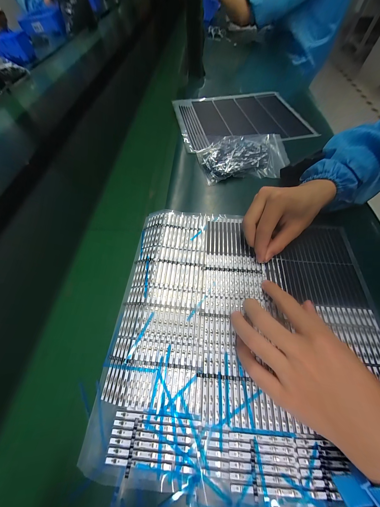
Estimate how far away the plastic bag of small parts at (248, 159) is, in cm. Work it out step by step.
Endpoints: (198, 163), (287, 154)
Actual span ≈ 18.2 cm
Apparent span = √((287 - 198)² + (163 - 154)²) = 89 px
Focal length ≈ 170 px
Depth = focal length · actual span / apparent span = 170 · 18.2 / 89 = 34.8 cm
